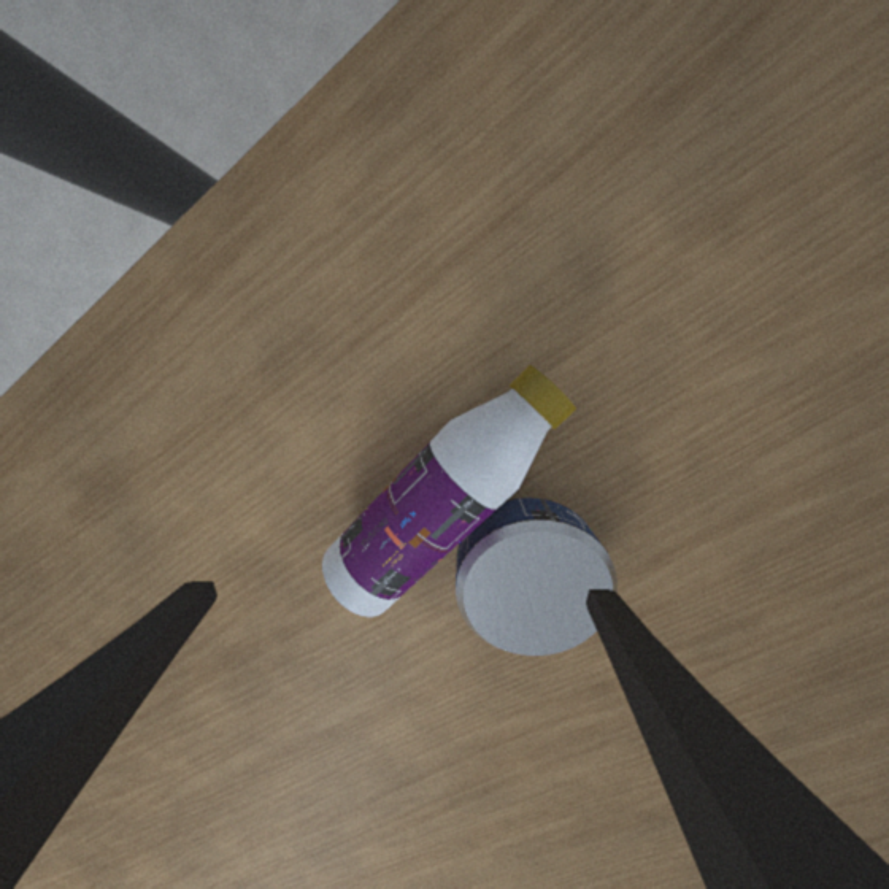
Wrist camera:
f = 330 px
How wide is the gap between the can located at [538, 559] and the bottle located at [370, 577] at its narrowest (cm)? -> 0.6 cm
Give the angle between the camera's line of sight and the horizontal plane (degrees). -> 74°
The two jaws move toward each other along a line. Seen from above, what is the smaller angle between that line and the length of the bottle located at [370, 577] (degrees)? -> 49°
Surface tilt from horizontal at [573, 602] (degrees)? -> 0°
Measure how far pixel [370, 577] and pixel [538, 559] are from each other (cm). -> 8.4 cm
